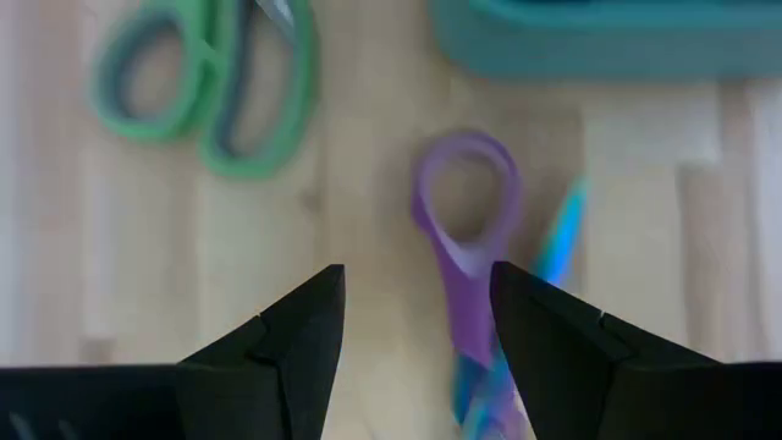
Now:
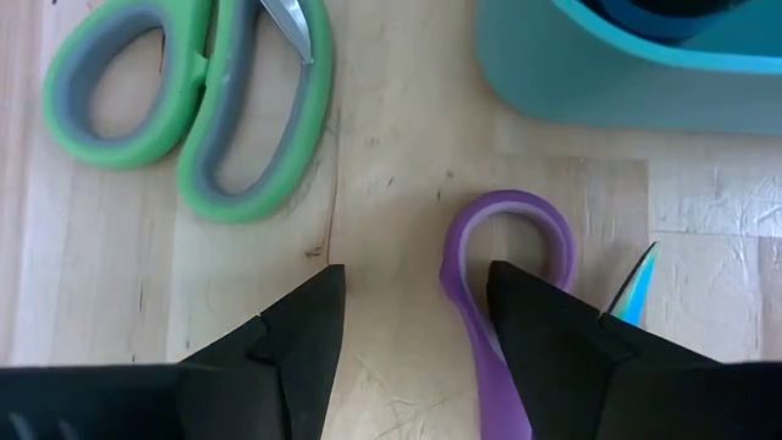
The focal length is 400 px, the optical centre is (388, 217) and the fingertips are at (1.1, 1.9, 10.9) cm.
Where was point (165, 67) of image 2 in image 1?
[182, 54]
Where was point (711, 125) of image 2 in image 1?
[615, 74]
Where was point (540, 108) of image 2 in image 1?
[481, 68]
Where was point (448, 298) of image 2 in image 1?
[419, 230]
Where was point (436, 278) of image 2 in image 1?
[409, 213]
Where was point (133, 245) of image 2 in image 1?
[169, 201]
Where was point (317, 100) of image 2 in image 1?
[304, 71]
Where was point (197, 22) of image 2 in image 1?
[202, 17]
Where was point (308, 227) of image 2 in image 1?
[304, 180]
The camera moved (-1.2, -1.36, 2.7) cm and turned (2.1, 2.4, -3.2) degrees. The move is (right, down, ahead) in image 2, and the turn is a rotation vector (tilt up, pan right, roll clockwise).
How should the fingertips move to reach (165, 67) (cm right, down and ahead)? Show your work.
In image 1: (182, 54)
Lens distortion: small
Without the rotation = (182, 54) rotated by (-2.1, -2.4, 3.2) degrees = (173, 56)
Parallax in y = 56 - 67 = -11 px
Pixels from centre = 56 - 217 = -161 px
Depth = (focal length × move down - pixels from centre × move ahead) / parallax = (400 × (-1.36) - (-161) × 2.7) / (-11) = (-544 - (-434.7)) / (-11) = -109.3 / (-11) = 9.9 cm
Right of the camera = (x - centre x) × depth / focal length = (165 - 388) × 9.9 / 400 = -5.5 cm
Down from the camera = (y - centre y) × depth / focal length = (67 - 217) × 9.9 / 400 = -3.7 cm
Offset = (right, down, depth) - fingertips = (-5.5, -3.7, 9.9) - (1.1, 1.9, 10.9) = (-6.6, -5.6, -1.0) cm
Between the fingers? no
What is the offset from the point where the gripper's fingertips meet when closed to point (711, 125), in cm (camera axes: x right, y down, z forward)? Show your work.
In image 1: (615, 74)
Lens distortion: small
Without the rotation = (615, 74) rotated by (-2.1, -2.4, 3.2) degrees = (598, 105)
Parallax in x = 598 - 711 = -113 px
Pixels from centre = 598 - 388 = 210 px
Depth = (focal length × move right - pixels from centre × move ahead) / parallax = (400 × (-1.2) - 210 × 2.7) / (-113) = (-480 - 567) / (-113) = -1047 / (-113) = 9.3 cm
Right of the camera = (x - centre x) × depth / focal length = (711 - 388) × 9.3 / 400 = 7.5 cm
Down from the camera = (y - centre y) × depth / focal length = (125 - 217) × 9.3 / 400 = -2.1 cm
Offset = (right, down, depth) - fingertips = (7.5, -2.1, 9.3) - (1.1, 1.9, 10.9) = (6.4, -4.0, -1.6) cm
Between the fingers? no
